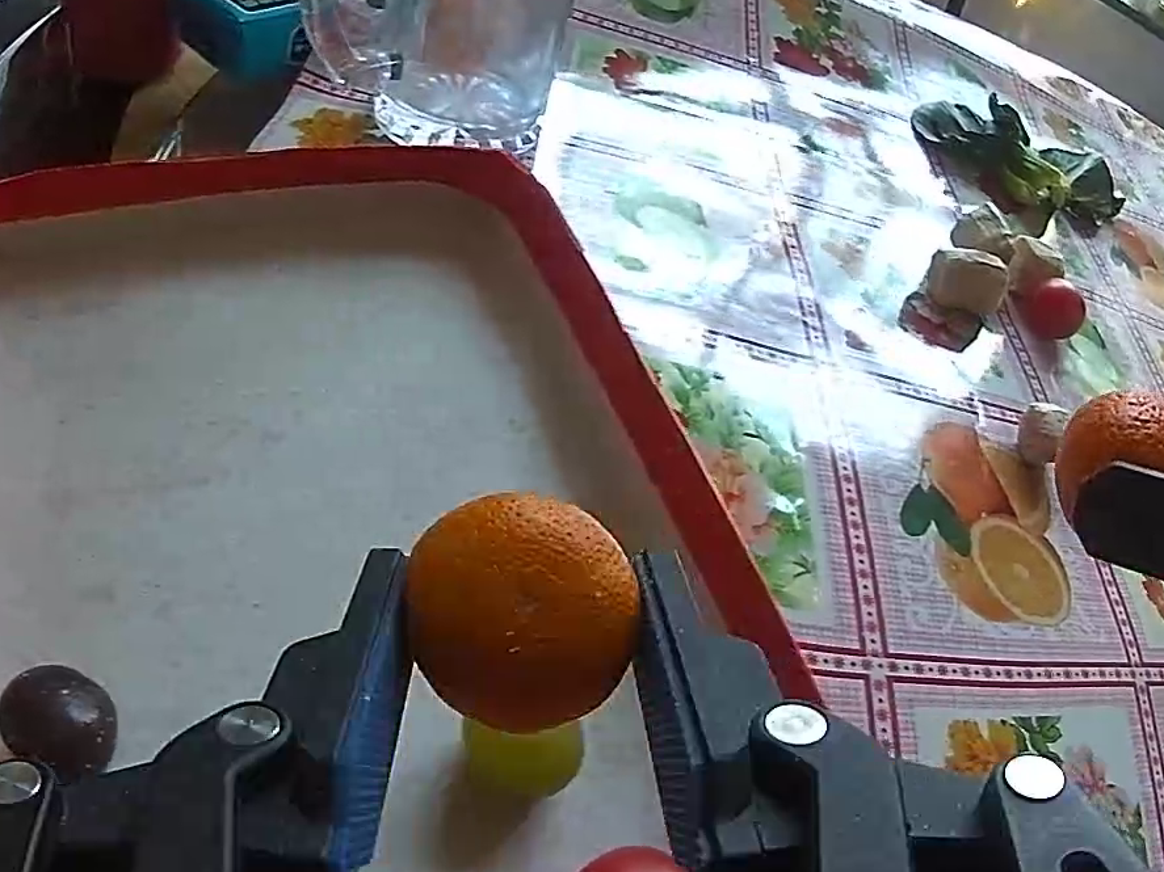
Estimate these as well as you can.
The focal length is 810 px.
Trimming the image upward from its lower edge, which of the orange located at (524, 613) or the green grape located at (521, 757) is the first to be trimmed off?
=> the green grape
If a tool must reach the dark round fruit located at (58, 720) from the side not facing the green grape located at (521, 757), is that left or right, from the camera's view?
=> left
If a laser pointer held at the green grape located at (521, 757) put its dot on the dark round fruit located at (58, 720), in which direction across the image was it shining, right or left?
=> left
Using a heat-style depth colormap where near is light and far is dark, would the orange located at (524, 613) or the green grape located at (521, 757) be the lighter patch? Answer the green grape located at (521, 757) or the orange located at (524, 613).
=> the orange
